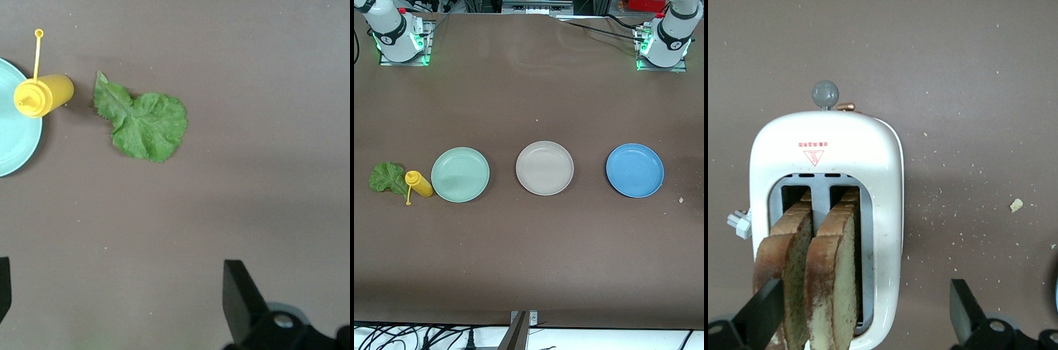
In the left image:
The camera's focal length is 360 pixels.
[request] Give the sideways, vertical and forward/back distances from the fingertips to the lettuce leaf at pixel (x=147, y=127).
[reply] Right 2.1cm; up 2.5cm; forward 41.9cm
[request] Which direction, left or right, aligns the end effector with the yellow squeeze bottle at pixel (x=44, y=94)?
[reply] Left
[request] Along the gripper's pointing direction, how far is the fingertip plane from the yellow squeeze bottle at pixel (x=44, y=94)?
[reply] Approximately 27.9cm
